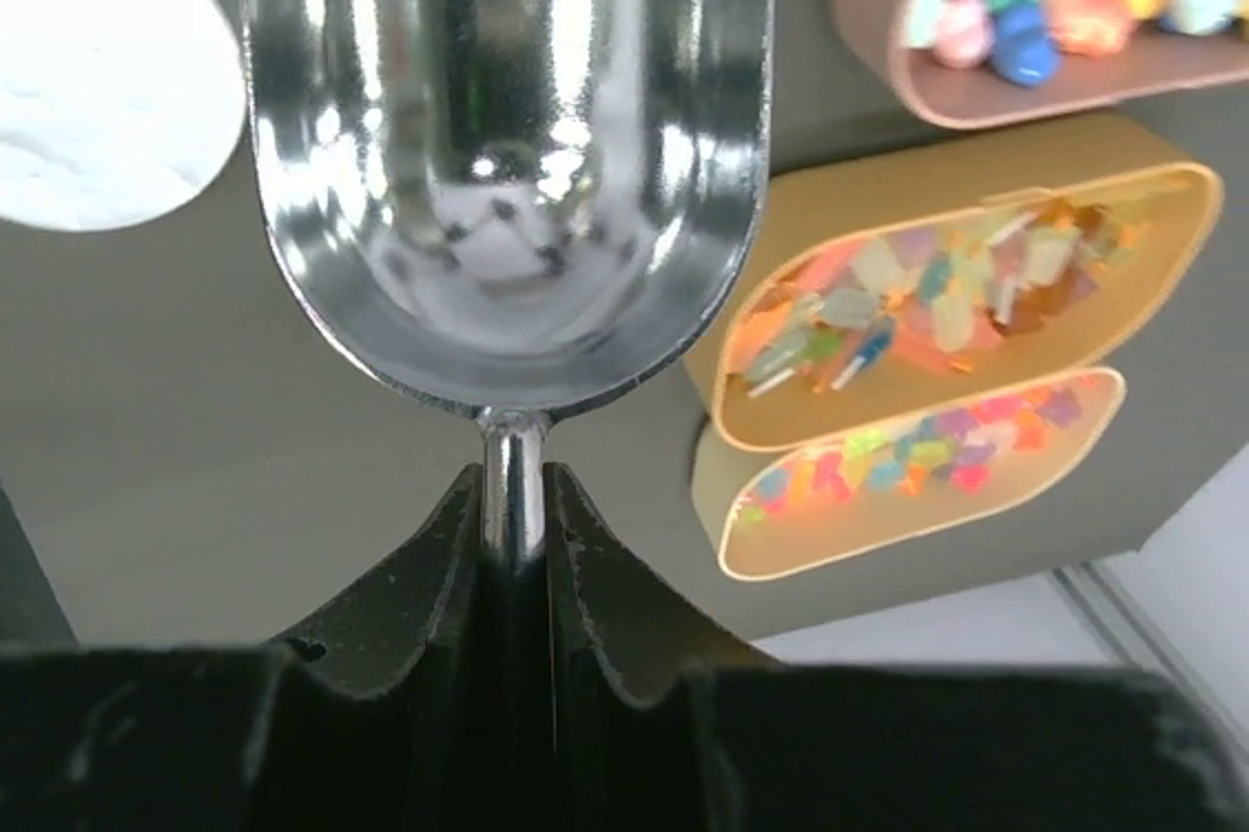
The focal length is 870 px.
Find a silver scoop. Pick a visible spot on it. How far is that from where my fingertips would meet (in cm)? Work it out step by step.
Where the fingertips would meet: pixel (518, 479), depth ≈ 14.9 cm
Silver scoop: pixel (508, 21), depth ≈ 9.7 cm
Forward = object depth - fingertip depth = 9.7 - 14.9 = -5.2 cm
Right of the fingertips ≈ 0.0 cm
Down from the fingertips ≈ -5.8 cm
Straight-line distance = sqrt(forward^2 + right^2 + down^2) = sqrt((-5.2)^2 + 0.0^2 + (-5.8)^2) = 7.8 cm
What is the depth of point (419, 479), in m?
0.351
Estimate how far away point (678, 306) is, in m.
0.108
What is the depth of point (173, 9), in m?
0.193
